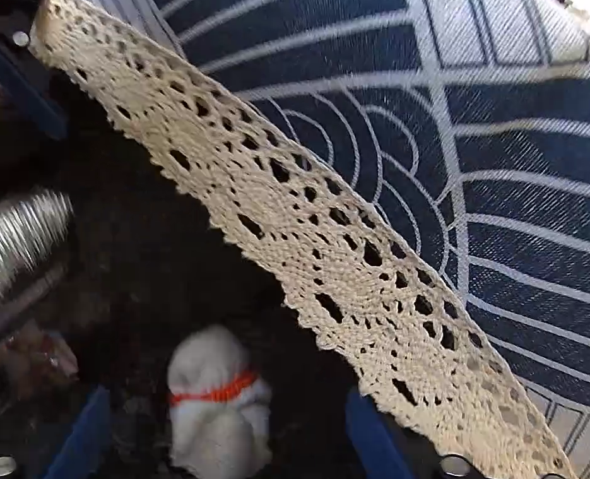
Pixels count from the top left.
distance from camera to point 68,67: 139 mm
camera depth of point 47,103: 132 mm
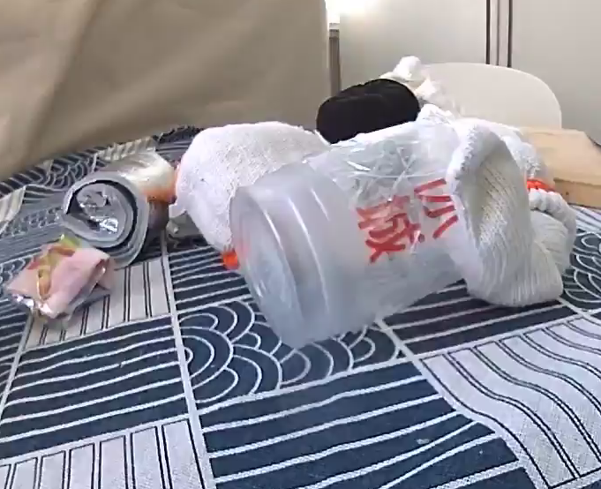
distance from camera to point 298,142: 258 mm
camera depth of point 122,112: 693 mm
